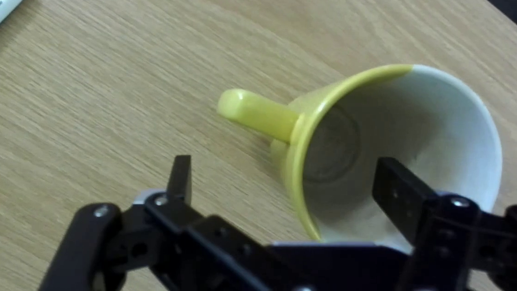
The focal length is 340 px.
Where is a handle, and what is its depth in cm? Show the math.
Location: (245, 108)
Edge pixels: (251, 128), (264, 97)
Apparent span = sqrt((264 - 251)**2 + (128 - 97)**2) = 34 px
True span ~ 1.5 cm
Distance = focal length * true span / apparent span = 340 * 1.5 / 34 = 15.0 cm
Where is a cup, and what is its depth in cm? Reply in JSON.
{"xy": [401, 112], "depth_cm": 19.5}
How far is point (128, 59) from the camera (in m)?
0.227
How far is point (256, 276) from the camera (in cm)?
7.3
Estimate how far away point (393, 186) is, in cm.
14.3
